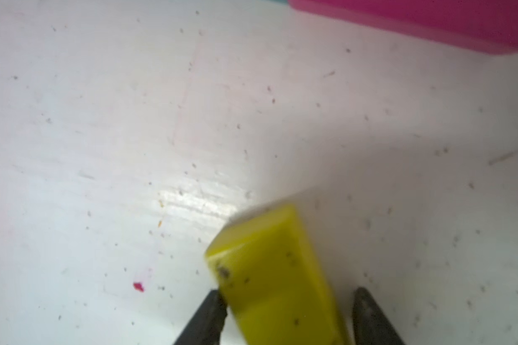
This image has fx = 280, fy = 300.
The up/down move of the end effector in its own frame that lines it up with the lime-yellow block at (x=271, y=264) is 24 mm up.
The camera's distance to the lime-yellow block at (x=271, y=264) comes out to 79 mm.
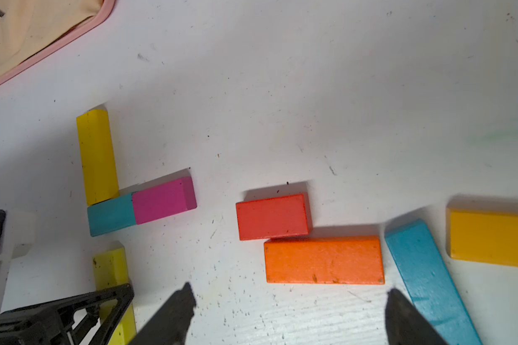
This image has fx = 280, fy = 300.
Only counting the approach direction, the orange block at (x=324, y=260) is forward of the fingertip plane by 90 mm.
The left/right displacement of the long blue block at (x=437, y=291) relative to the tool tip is 103 mm to the right.
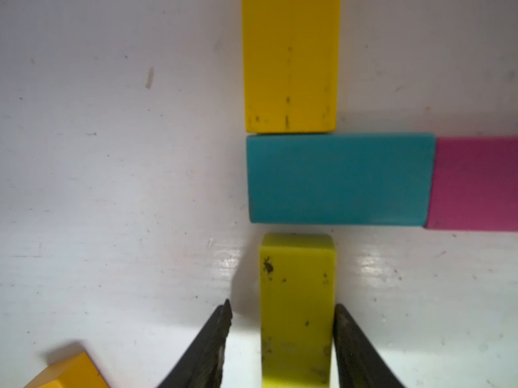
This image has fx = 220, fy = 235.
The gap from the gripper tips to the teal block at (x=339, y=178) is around 63 mm.
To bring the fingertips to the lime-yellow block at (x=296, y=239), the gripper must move 8 mm to the right, 34 mm up and 7 mm forward.
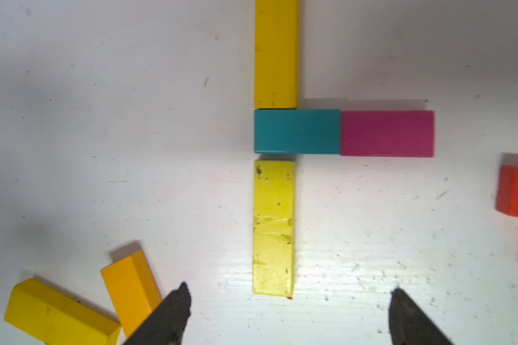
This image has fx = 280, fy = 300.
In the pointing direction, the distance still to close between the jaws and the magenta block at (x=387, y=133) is 106 mm.
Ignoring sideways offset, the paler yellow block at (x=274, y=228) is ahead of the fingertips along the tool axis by 89 mm.
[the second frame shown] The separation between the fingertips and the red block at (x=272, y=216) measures 131 mm.
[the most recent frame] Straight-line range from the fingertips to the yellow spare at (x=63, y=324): 227 mm.
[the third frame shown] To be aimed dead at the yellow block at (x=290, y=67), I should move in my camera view up.
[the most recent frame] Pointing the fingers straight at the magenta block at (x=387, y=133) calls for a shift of 68 mm to the right and 11 mm up.
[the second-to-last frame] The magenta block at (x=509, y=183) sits 69 mm from the camera.
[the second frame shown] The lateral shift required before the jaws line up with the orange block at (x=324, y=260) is 31 mm to the right.
